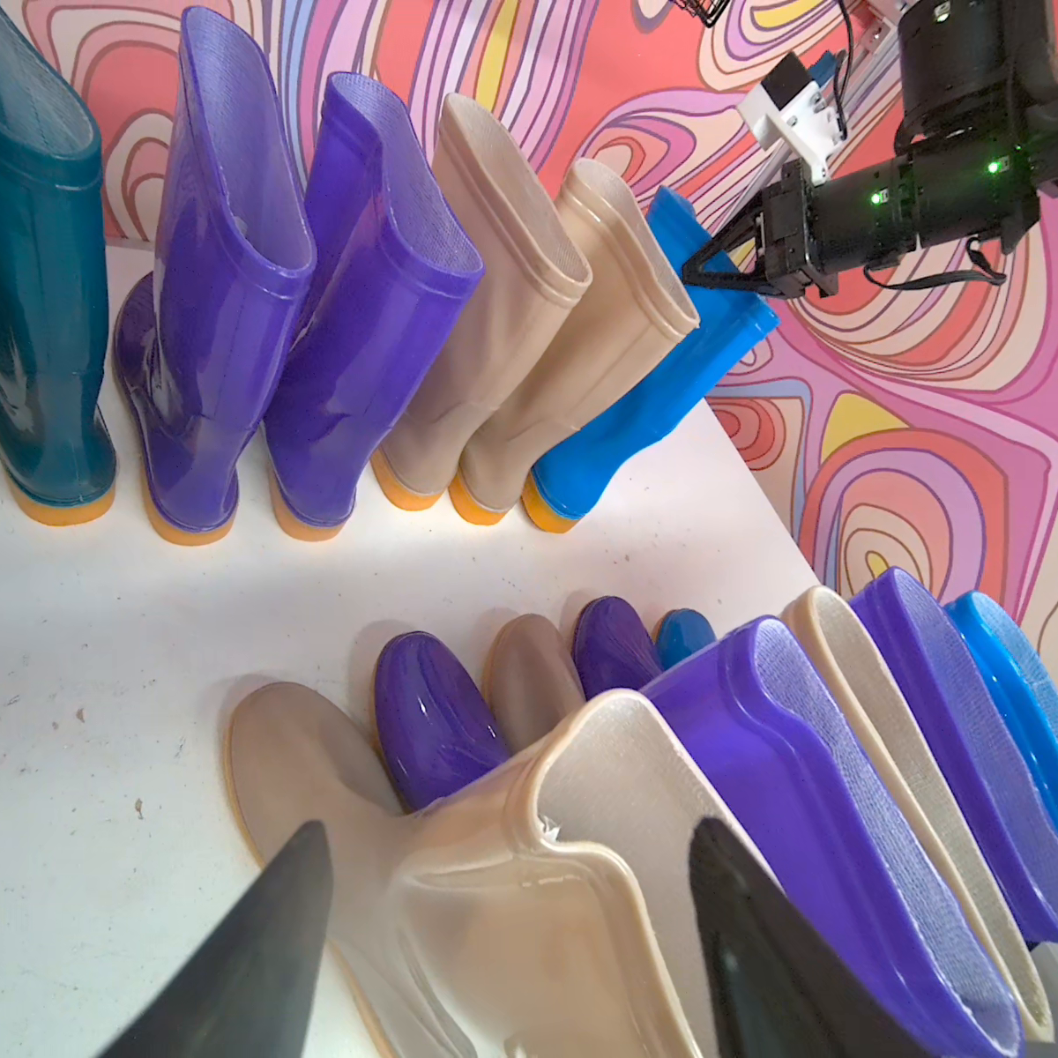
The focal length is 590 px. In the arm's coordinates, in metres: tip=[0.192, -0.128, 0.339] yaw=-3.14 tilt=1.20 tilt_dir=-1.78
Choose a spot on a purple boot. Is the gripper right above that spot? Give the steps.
Purple boot: at (204, 332)
Where the gripper would land: (230, 975)
Error right in the picture ~ -0.101 m
Error up in the picture ~ 0.221 m
Picture right, in the arm's axes = (cos(yaw), sin(yaw)) = (cos(-3.14), sin(-3.14)) = (-1.000, -0.002)
Picture up, in the arm's axes = (-sin(yaw), cos(yaw)) = (0.002, -1.000)
Move = error right * picture right + error up * picture up = -0.101 * (-1.000, -0.002) + 0.221 * (0.002, -1.000) = (0.101, -0.221) m
New position = tip + move = (0.192, -0.128) + (0.101, -0.221) = (0.293, -0.349) m
Length of the move = sqrt(0.101**2 + (-0.221)**2) = 0.243 m
Lined up (within 0.02 m)? 0.243 >= 0.02, so no
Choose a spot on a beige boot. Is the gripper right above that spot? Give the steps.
Beige boot: at (833, 637)
Where the gripper would land: (230, 975)
Error right in the picture ~ 0.211 m
Error up in the picture ~ 0.120 m
Picture right, in the arm's axes = (cos(yaw), sin(yaw)) = (cos(-3.14), sin(-3.14)) = (-1.000, -0.002)
Picture up, in the arm's axes = (-sin(yaw), cos(yaw)) = (0.002, -1.000)
Move = error right * picture right + error up * picture up = 0.211 * (-1.000, -0.002) + 0.120 * (0.002, -1.000) = (-0.211, -0.120) m
New position = tip + move = (0.192, -0.128) + (-0.211, -0.120) = (-0.019, -0.248) m
Length of the move = sqrt((-0.211)**2 + (-0.120)**2) = 0.243 m
Lined up (within 0.02 m)? 0.243 >= 0.02, so no
